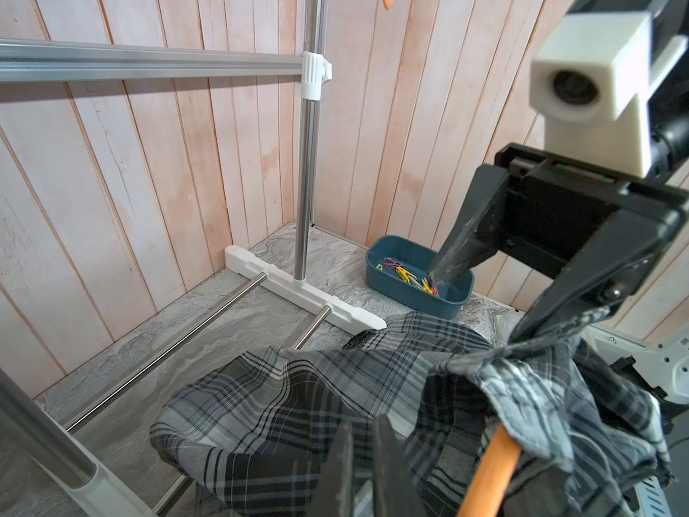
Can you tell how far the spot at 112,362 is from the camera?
46.5 cm

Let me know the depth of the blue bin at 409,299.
61.3 cm

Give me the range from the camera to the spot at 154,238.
50.0 cm

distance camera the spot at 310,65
37.1 cm

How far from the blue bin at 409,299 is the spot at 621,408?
48.4 cm

